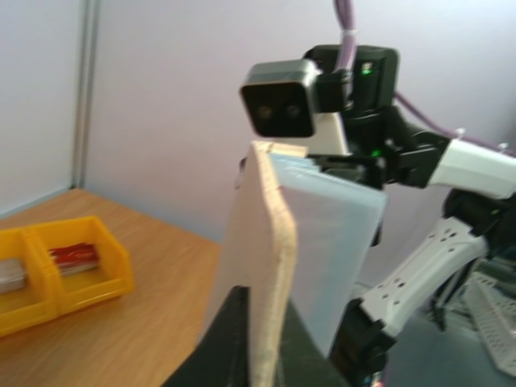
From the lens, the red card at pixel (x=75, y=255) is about 600 mm away.
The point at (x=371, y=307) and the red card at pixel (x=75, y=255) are 538 mm apart.
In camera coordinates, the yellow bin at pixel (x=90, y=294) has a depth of 511 mm.
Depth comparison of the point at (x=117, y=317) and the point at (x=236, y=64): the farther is the point at (x=236, y=64).
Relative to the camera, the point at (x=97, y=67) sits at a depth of 779 mm.
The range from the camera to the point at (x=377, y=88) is 254 mm.
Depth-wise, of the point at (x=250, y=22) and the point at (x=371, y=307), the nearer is the point at (x=371, y=307).
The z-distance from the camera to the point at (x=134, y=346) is 491 mm.
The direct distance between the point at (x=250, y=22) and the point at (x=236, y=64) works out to 92 mm.
